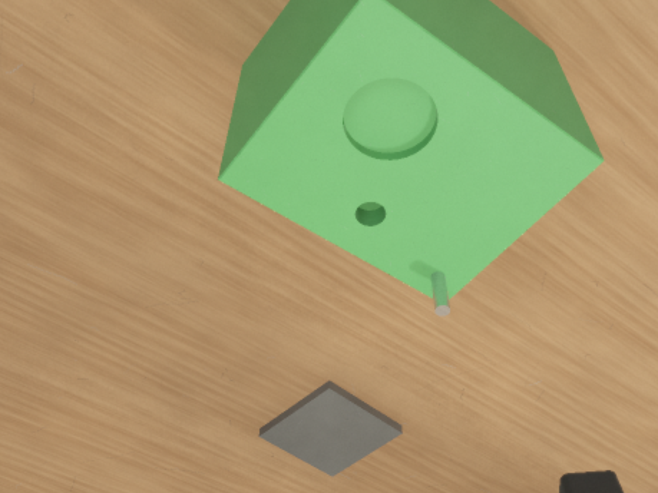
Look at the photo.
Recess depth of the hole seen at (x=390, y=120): 0.4 cm
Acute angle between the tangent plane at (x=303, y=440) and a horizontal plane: 0°
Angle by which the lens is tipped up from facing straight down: 40°
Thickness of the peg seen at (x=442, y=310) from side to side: 0.5 cm
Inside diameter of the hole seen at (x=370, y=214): 1.0 cm
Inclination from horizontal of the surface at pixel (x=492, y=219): 0°
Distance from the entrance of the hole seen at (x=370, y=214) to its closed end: 0.8 cm
